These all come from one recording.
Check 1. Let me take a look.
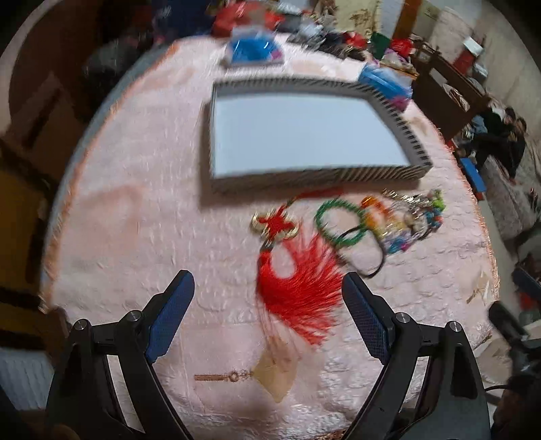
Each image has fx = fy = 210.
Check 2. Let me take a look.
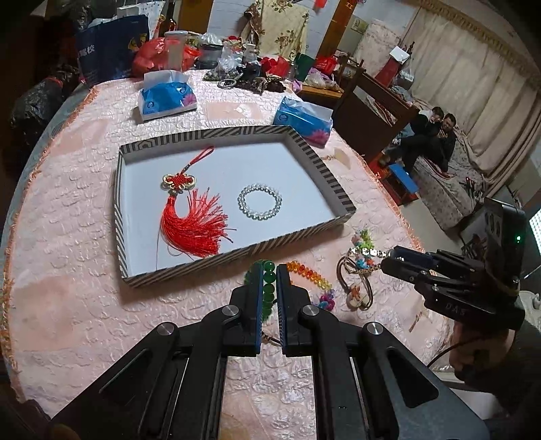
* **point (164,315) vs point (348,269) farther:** point (348,269)
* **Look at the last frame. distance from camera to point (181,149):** 327 mm
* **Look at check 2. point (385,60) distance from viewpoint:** 2256 mm
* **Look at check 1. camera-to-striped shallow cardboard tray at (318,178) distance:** 239 mm
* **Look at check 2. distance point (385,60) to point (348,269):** 3849 mm
